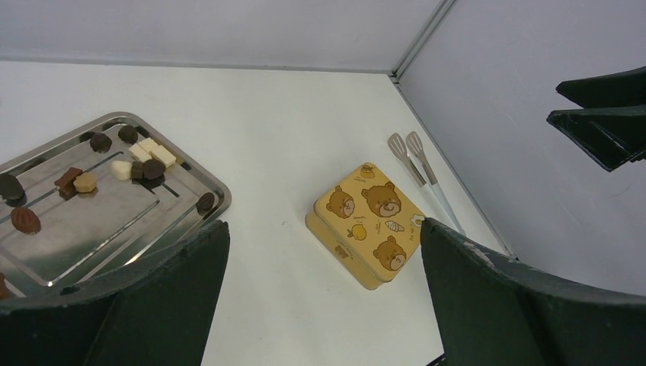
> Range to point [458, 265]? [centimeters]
10.4
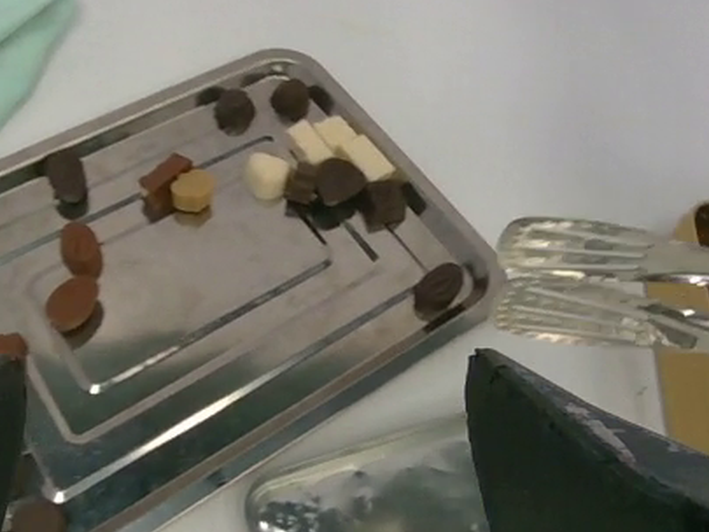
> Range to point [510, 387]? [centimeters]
12.7
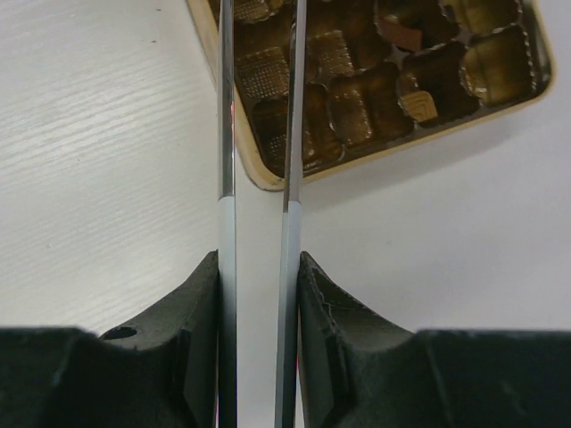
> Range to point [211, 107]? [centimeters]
24.4
